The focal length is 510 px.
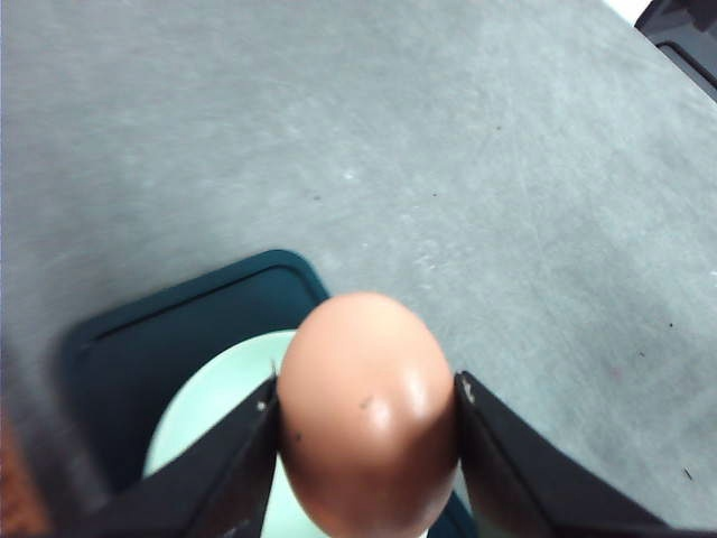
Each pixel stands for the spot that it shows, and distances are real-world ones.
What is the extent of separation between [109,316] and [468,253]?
0.895ft

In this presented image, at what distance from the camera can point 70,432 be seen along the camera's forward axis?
10.88 inches

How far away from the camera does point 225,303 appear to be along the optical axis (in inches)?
13.35

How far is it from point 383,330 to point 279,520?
21.7 cm

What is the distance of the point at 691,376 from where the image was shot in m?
0.43

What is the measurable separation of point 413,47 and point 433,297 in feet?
1.01

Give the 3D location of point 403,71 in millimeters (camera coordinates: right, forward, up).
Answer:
(32, 532, 205)

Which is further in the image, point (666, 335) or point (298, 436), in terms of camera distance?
point (666, 335)

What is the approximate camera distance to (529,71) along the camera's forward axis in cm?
60.2

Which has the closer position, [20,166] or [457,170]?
[20,166]

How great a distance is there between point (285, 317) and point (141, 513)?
0.905ft

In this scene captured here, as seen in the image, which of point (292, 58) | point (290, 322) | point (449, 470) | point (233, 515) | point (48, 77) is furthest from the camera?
point (292, 58)

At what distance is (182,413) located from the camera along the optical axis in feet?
0.81

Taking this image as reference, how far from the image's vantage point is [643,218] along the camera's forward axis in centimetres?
52.4

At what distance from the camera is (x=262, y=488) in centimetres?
10.2

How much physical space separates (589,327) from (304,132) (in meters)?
0.30

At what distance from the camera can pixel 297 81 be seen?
476 millimetres

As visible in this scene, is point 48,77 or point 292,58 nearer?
point 48,77

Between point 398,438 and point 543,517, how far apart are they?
0.117 ft

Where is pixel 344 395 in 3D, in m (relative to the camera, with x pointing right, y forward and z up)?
(-0.006, 0.104, -0.026)

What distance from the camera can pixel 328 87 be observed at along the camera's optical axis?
0.48 metres

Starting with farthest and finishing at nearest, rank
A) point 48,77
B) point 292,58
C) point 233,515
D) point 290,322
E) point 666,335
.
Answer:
point 292,58 > point 666,335 > point 48,77 > point 290,322 > point 233,515

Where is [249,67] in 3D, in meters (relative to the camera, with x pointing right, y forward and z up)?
(-0.113, 0.466, 0.183)
